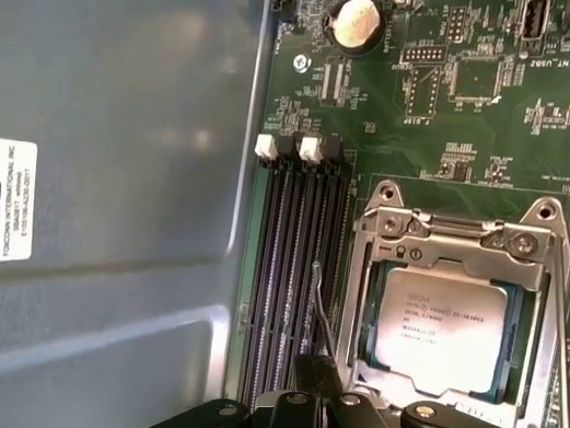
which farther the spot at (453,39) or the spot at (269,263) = spot at (269,263)
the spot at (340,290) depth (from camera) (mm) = 177
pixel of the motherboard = (456,91)
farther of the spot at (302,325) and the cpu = spot at (302,325)
